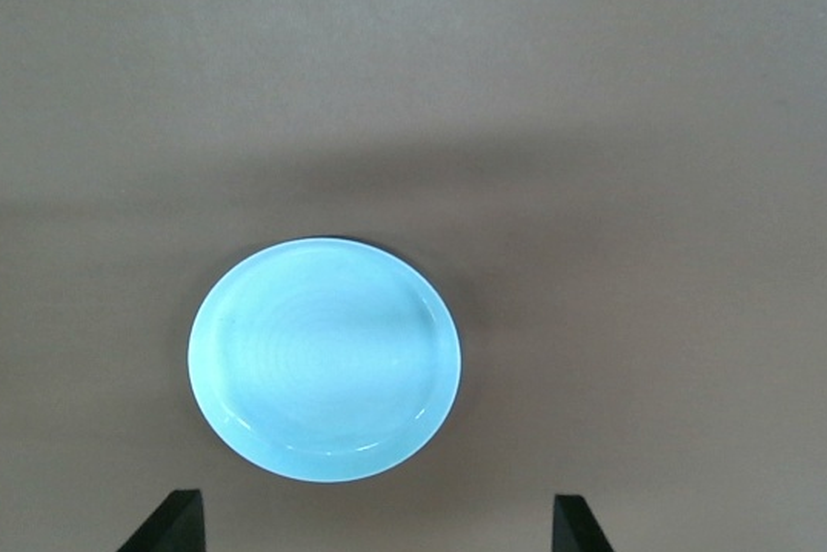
Hey, is the pale blue plate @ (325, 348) within 6 in of your fingertips right now? Write 1 for yes and 0 for no.
0
